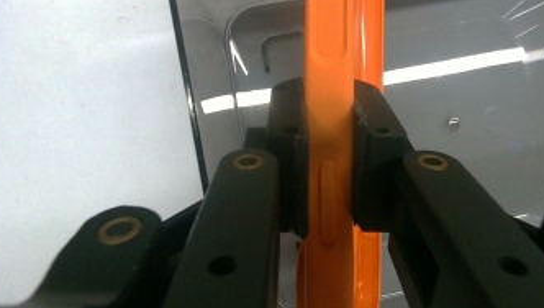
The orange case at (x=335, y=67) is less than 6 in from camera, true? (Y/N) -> Y
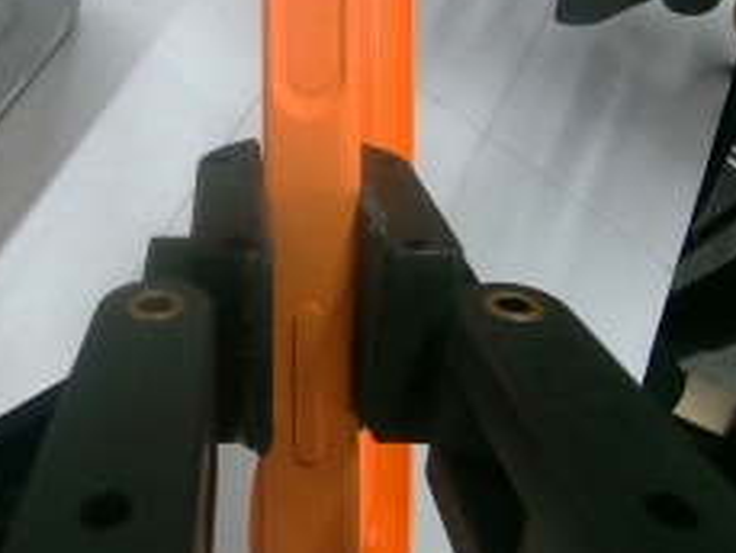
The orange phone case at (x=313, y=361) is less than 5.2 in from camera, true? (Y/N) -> Y
